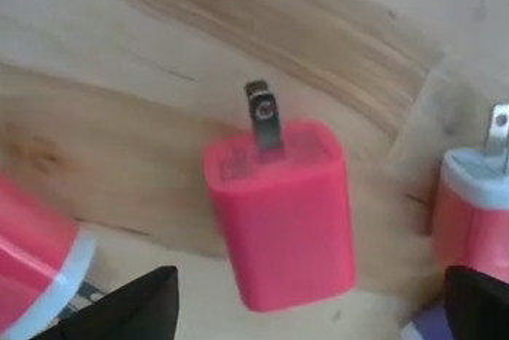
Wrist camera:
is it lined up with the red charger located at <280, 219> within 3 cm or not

Yes.

